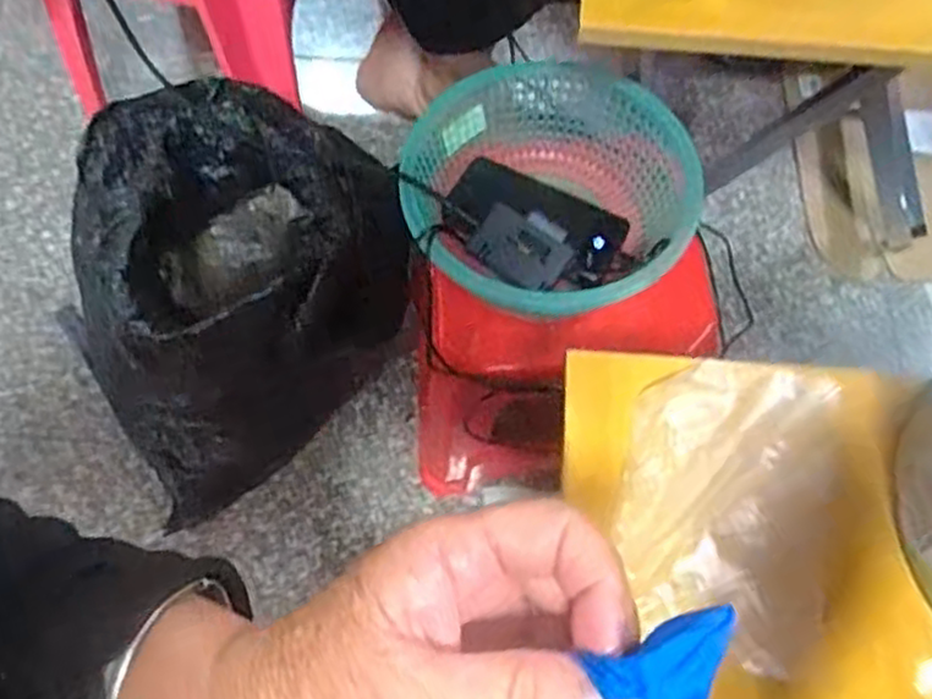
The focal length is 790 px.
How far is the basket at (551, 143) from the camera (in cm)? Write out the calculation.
Endpoints: (401, 172), (703, 172)
True size ≈ 25.6 cm
Size in pixels = 703 - 401 = 302 px
Depth = focal length × true size / size in pixels = 790 × 25.6 / 302 = 67.0 cm
